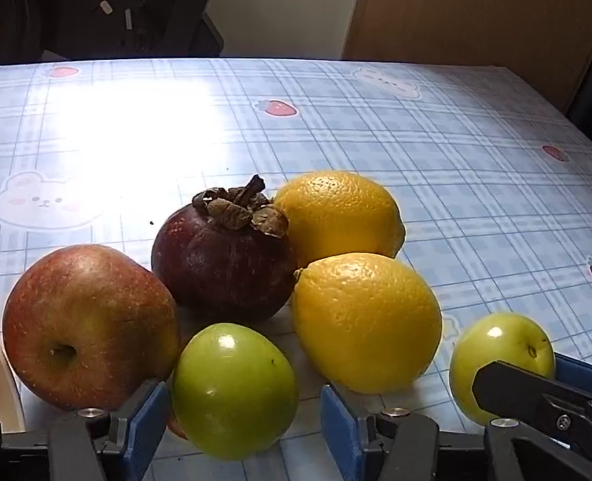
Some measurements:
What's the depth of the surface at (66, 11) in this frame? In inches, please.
~36.1 in
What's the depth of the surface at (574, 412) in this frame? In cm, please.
~14.1 cm
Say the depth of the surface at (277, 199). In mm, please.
~238 mm
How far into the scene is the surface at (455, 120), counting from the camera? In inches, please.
~16.8 in
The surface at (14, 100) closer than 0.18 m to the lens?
no
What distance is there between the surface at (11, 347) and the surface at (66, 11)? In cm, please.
~100.9 cm
